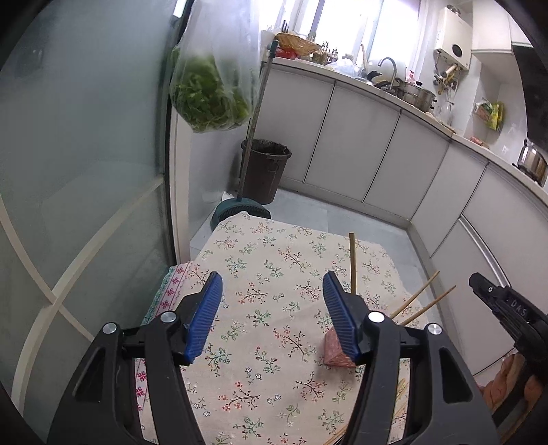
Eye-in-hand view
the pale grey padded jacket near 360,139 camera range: Not in this picture.
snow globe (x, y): Not found.
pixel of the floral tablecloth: 260,274
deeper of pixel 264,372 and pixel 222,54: Pixel 264,372.
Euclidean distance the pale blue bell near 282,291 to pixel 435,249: Pale blue bell not found.
